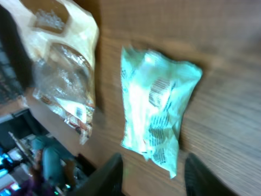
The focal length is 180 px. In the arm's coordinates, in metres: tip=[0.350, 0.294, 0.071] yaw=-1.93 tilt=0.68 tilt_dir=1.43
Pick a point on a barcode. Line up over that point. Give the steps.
Barcode: at (157, 92)
Going straight down, the gripper lands at: (213, 98)
Error right in the picture ≈ -0.036 m
Error up in the picture ≈ 0.007 m
Picture right, in the arm's axes = (cos(yaw), sin(yaw)) = (cos(-1.93), sin(-1.93)) = (-0.352, -0.936)
Picture up, in the arm's axes = (-sin(yaw), cos(yaw)) = (0.936, -0.352)
Move = error right × picture right + error up × picture up = -0.036 × (-0.352, -0.936) + 0.007 × (0.936, -0.352) = (0.019, 0.031) m
Goal = tip + move = (0.350, 0.294) + (0.019, 0.031) = (0.369, 0.325) m
Distance to move = √(0.019² + 0.031²) = 0.036 m
Lined up before moving (within 0.02 m)? 0.036 ≥ 0.02, so no
